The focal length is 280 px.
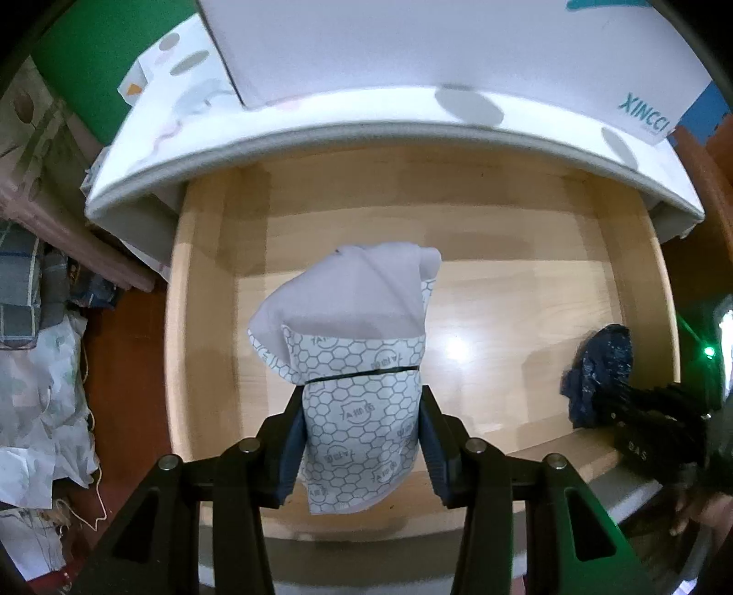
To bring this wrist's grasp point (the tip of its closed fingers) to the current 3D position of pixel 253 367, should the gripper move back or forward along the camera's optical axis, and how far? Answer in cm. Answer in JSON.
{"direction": "forward", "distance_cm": 7.0}

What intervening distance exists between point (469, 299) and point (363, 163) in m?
0.153

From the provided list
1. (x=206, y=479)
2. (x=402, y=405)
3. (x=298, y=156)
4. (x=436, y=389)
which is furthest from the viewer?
(x=298, y=156)

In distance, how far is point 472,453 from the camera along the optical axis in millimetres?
72

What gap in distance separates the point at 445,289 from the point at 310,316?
0.140m

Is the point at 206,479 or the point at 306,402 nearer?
the point at 206,479

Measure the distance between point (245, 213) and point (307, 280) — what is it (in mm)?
169

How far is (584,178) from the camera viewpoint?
0.223 meters

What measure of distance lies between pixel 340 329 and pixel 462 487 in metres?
0.065

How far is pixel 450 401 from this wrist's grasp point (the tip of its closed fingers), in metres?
0.095

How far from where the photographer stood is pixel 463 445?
76 mm

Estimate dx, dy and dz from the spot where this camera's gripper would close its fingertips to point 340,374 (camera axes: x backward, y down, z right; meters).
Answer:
(0.033, -0.014, -0.008)

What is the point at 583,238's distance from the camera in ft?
0.712

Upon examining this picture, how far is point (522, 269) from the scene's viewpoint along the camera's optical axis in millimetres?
213

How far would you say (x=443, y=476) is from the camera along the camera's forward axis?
6.9 cm

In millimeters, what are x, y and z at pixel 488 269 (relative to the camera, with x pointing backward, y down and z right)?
(-213, -37, 102)

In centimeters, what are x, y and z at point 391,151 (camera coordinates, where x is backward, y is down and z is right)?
(-23.5, -15.6, 2.7)

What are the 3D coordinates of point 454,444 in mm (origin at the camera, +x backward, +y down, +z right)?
(-77, 40, 28)

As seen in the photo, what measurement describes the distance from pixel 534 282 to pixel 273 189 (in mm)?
246

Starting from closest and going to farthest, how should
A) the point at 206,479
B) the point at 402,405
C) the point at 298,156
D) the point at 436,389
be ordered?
the point at 206,479 < the point at 402,405 < the point at 436,389 < the point at 298,156

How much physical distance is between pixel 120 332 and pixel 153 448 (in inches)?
12.89

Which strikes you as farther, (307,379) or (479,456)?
(307,379)

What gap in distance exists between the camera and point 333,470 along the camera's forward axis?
0.094 metres

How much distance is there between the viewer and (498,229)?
0.220 meters

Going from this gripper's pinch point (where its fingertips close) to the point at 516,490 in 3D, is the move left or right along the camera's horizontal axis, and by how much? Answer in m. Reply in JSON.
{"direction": "right", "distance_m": 0.045}

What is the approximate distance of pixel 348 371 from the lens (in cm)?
9.7

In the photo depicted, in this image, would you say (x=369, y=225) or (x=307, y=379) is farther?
(x=369, y=225)
